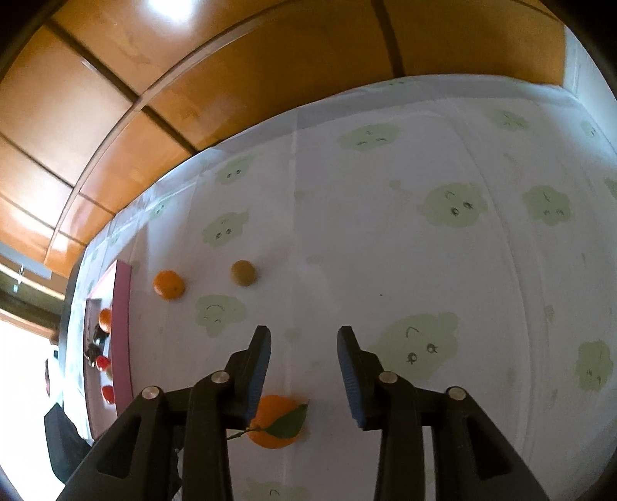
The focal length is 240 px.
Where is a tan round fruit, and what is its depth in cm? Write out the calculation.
Pixel: (243, 270)
Endpoints: (231, 276), (256, 271)
Size in the image = sqrt((256 - 231)^2 + (276 - 271)^2) = 25 px
True size: about 2.2 cm
Distance from the camera = focal length * true size / size in the image = 240 * 2.2 / 25 = 21.1 cm
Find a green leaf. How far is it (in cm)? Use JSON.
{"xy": [288, 425], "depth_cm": 12.7}
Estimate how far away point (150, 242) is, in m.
0.318
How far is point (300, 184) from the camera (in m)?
0.229
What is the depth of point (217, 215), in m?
0.266
